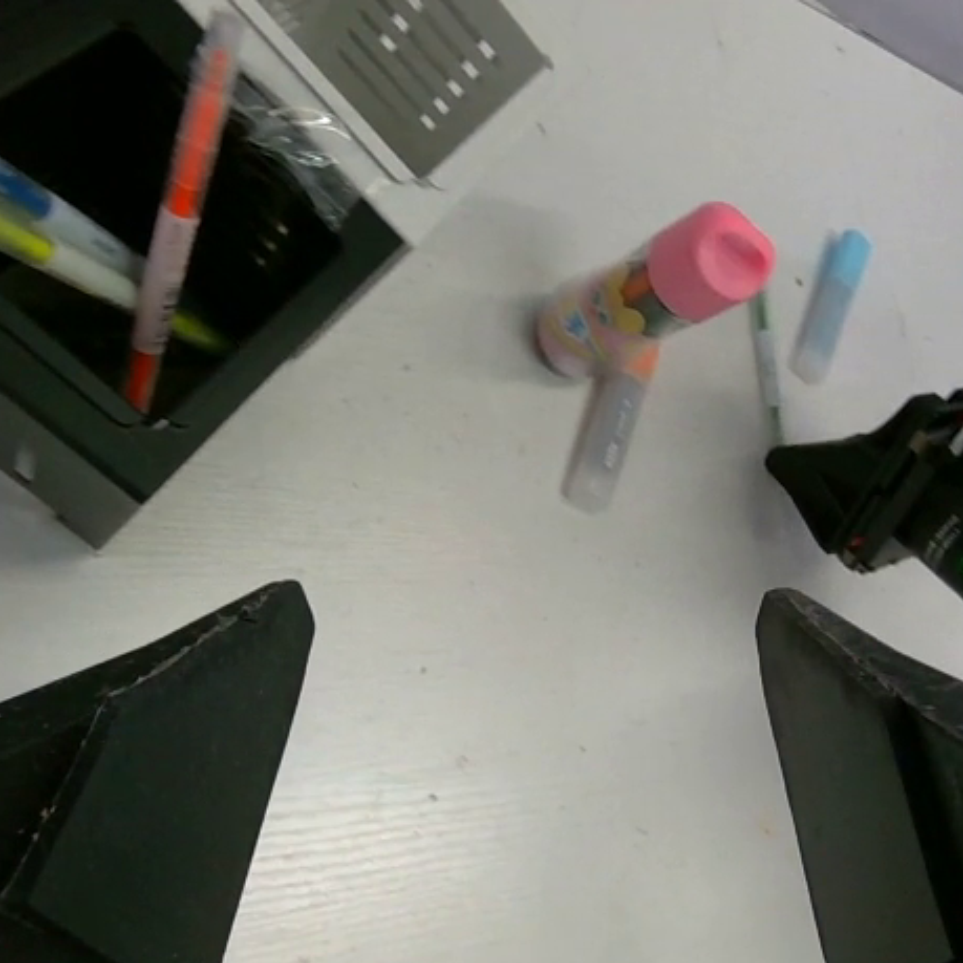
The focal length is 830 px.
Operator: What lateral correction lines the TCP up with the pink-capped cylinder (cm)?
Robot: 6 right
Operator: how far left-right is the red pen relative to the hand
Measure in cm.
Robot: 8 left
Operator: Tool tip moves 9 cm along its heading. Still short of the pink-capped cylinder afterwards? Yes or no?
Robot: yes
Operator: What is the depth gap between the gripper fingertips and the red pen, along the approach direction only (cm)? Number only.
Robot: 13
